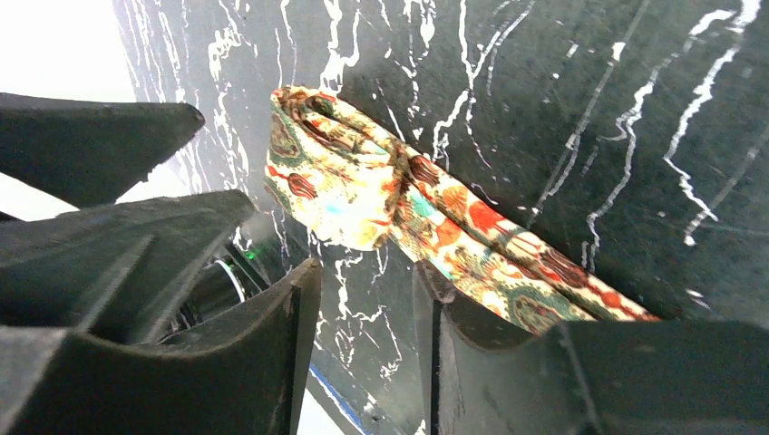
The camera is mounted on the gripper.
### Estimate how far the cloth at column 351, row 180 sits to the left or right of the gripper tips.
left by 0.006 metres

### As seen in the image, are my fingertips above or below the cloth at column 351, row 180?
below

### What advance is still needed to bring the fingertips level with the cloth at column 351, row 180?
0.037 metres

